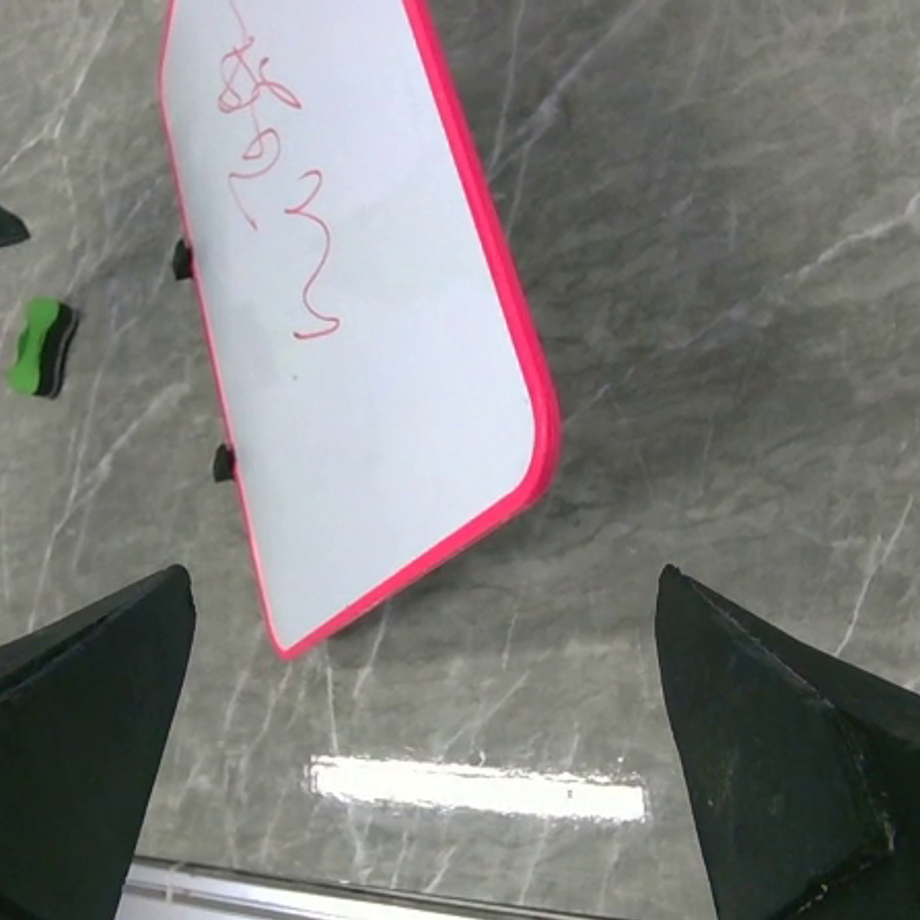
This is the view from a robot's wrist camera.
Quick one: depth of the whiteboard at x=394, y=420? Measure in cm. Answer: 29.9
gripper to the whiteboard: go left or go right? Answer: left
